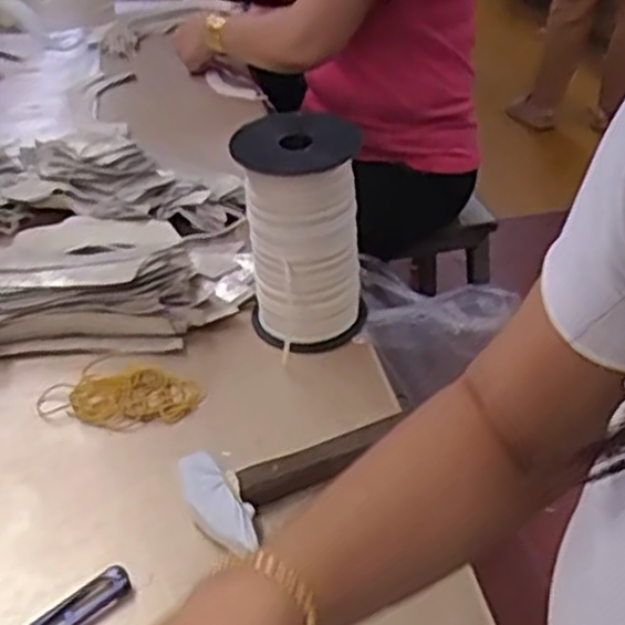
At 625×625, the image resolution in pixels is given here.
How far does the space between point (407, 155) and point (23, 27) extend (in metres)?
0.708

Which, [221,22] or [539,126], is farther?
[539,126]

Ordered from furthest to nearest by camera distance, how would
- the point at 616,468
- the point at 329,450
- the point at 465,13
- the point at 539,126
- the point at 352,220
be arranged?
the point at 539,126
the point at 465,13
the point at 352,220
the point at 329,450
the point at 616,468

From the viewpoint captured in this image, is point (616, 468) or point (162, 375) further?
point (162, 375)

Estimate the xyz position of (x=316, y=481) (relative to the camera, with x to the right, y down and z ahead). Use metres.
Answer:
(0.003, 0.112, 0.563)

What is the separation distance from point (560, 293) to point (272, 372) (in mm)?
350

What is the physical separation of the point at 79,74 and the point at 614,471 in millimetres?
1182

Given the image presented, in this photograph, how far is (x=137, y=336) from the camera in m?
0.701

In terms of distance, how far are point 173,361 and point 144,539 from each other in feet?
0.601

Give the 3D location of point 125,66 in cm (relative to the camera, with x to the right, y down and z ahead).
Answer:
(-28.0, -36.7, 129.4)

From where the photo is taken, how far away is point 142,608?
49.9cm

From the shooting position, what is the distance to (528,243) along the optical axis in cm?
135.3

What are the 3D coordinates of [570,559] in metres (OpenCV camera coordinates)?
(0.095, 0.090, 0.309)

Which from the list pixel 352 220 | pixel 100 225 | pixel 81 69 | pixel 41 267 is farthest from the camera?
pixel 81 69

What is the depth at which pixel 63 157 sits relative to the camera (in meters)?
0.876

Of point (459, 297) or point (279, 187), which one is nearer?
point (279, 187)

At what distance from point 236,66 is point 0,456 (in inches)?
32.31

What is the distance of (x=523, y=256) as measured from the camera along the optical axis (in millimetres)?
1355

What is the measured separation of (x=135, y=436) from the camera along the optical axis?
62.2 centimetres

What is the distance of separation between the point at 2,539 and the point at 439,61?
0.876m

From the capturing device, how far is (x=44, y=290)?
0.714m

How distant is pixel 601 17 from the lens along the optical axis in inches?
105.29

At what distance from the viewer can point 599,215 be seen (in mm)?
320
